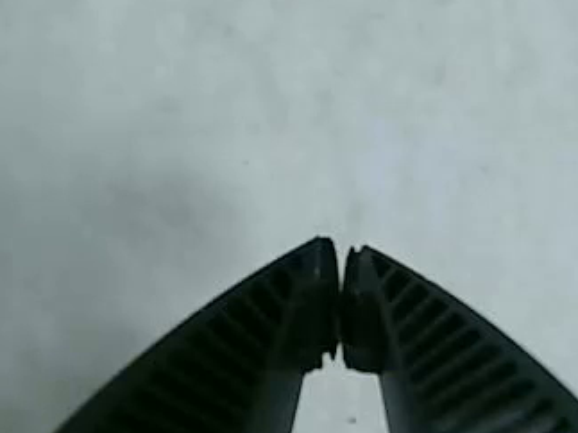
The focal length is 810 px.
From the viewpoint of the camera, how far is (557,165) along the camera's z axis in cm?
18.4

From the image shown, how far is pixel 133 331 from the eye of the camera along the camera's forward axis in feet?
0.51

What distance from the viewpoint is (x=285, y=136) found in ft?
0.54

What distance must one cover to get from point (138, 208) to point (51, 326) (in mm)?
25

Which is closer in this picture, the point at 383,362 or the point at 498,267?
the point at 383,362

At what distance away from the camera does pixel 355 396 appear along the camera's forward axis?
0.17 meters

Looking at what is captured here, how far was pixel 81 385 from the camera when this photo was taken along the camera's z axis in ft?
0.49

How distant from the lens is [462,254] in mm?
175

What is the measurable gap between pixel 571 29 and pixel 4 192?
5.12 inches

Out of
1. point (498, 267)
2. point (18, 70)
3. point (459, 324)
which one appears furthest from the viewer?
point (498, 267)

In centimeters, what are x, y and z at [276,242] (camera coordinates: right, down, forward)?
(-0.2, 0.5, 16.3)

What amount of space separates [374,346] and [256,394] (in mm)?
23

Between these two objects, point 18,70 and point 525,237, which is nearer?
point 18,70

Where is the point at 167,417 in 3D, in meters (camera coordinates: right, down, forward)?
(-0.014, 0.023, 0.098)

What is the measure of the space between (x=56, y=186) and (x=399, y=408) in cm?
8.1

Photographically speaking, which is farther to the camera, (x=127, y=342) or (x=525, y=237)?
(x=525, y=237)

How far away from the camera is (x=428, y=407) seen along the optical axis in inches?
3.79

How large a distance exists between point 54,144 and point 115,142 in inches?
0.41

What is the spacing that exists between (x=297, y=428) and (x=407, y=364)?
0.06 m

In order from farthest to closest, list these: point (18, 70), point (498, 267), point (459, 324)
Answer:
point (498, 267) → point (18, 70) → point (459, 324)

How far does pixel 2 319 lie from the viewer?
5.81 inches

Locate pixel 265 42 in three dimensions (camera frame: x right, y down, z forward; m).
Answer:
(-0.005, -0.036, 0.165)

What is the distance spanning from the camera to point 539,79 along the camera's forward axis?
7.25 inches
